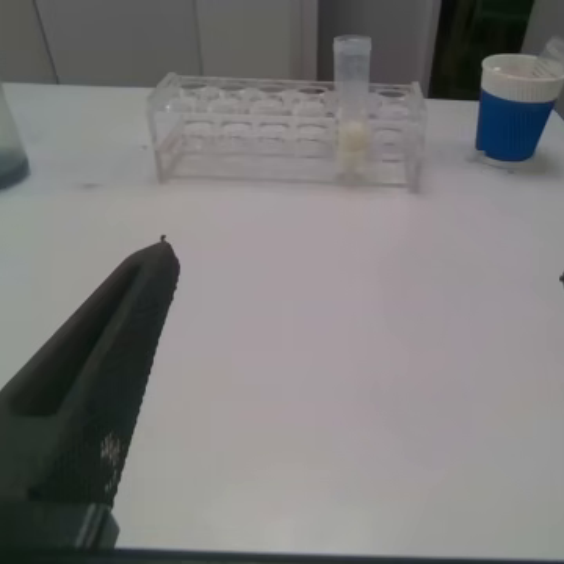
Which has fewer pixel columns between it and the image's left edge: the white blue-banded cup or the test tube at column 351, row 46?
the test tube
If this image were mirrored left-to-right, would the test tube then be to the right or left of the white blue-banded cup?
right
